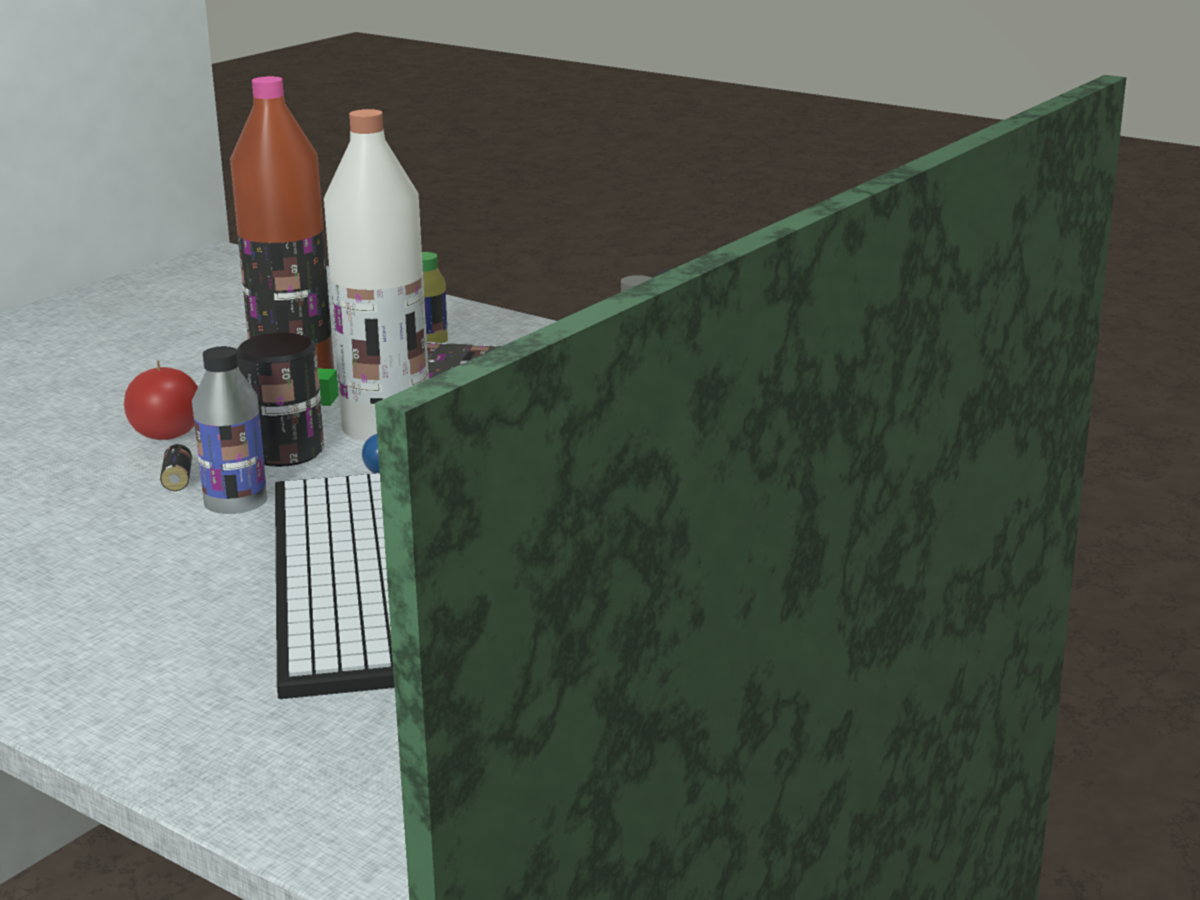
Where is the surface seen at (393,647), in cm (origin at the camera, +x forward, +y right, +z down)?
(91.7, -10.8, 10.3)

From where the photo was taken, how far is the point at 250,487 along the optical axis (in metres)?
1.554

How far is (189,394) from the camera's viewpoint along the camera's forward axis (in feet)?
5.532

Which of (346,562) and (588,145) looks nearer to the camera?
(346,562)

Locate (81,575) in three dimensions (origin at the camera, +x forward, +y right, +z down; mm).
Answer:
(1452, -429, 104)

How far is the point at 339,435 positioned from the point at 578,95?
196.96 inches

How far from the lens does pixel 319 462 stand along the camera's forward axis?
1657mm

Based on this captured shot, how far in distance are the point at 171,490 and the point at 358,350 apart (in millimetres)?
218

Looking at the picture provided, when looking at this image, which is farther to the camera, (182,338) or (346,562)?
(182,338)

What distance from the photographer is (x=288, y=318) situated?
1812 mm

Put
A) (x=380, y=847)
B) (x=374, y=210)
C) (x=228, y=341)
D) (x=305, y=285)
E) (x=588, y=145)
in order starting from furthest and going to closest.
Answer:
(x=588, y=145), (x=228, y=341), (x=305, y=285), (x=374, y=210), (x=380, y=847)

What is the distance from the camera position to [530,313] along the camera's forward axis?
14.079 ft

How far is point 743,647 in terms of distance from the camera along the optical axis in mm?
1197

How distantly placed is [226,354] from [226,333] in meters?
0.484

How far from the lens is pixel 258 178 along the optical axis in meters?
1.753

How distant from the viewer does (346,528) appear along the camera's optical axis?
148.8 centimetres

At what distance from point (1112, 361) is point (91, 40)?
2.573 m

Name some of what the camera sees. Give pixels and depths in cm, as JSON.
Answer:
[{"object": "bottle", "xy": [374, 276], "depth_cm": 163.1}]
